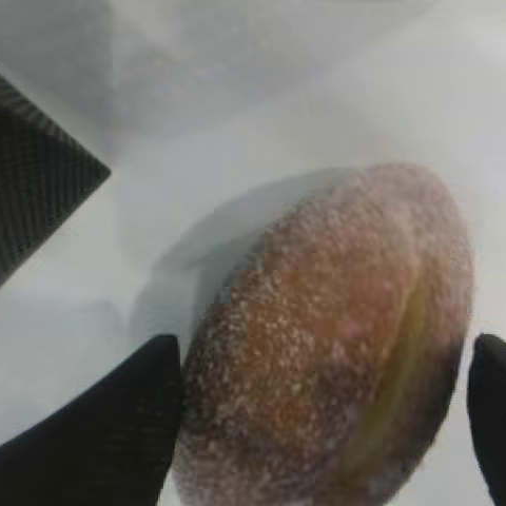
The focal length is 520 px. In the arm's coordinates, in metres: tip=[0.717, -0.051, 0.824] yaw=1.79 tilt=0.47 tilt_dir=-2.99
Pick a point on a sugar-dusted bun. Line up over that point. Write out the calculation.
Sugar-dusted bun: pixel (320, 368)
Spot straight below the gripper: (325, 372)
Gap right in the picture ≈ -0.001 m
Gap up in the picture ≈ 0.003 m
Picture right, in the arm's axes = (cos(yaw), sin(yaw)) = (cos(1.79), sin(1.79)) = (-0.217, 0.976)
Picture up, in the arm's axes = (-sin(yaw), cos(yaw)) = (-0.976, -0.217)
Move = gap right × picture right + gap up × picture up = -0.001 × (-0.217, 0.976) + 0.003 × (-0.976, -0.217) = (-0.003, -0.002) m
Goal = tip + move = (0.717, -0.051) + (-0.003, -0.002) = (0.714, -0.053) m
Length of the move = √((-0.003)² + (-0.002)²) = 0.004 m
Lined up before moving (within 0.02 m)? 0.004 < 0.02, so yes
